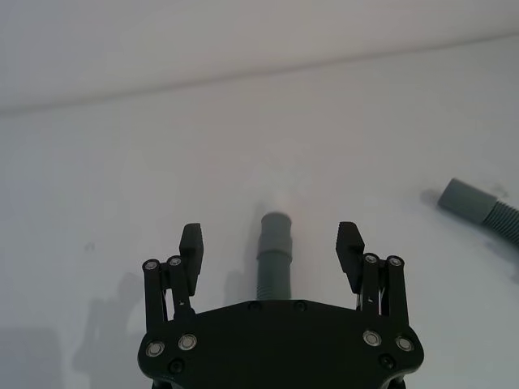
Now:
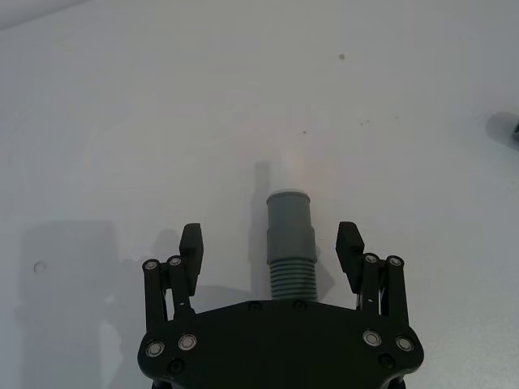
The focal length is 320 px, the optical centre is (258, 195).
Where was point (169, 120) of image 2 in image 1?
[195, 190]
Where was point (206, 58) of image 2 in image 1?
[225, 157]
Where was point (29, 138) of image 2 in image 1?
[101, 192]
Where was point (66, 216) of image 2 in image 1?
[117, 240]
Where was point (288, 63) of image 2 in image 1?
[280, 164]
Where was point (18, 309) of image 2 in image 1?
[73, 295]
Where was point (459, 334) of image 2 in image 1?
hidden
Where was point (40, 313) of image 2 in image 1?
[87, 299]
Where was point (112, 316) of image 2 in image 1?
[137, 307]
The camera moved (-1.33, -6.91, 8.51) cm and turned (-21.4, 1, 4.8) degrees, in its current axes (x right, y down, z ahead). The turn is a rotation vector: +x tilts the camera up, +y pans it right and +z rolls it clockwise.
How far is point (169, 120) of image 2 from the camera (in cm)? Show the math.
Match in image 1: (195, 190)
Lens distortion: small
With the camera's turn undone = (195, 190) rotated by (21.4, -1, -4.8) degrees = (178, 70)
Parallax in y = 70 - 120 = -50 px
Pixels from centre = 70 - 195 = -125 px
Depth = (focal length * move down - pixels from centre * move ahead) / parallax = (320 * (-6.91) - (-125) * 8.51) / (-50) = (-2211.2 - (-1063.75)) / (-50) = -1147.45 / (-50) = 22.9 cm
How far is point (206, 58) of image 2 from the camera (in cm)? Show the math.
Match in image 1: (225, 157)
Lens distortion: small
With the camera's turn undone = (225, 157) rotated by (21.4, -1, -4.8) degrees = (206, 27)
Parallax in y = 27 - 58 = -31 px
Pixels from centre = 27 - 195 = -168 px
Depth = (focal length * move down - pixels from centre * move ahead) / parallax = (320 * (-6.91) - (-168) * 8.51) / (-31) = (-2211.2 - (-1429.68)) / (-31) = -781.52 / (-31) = 25.2 cm
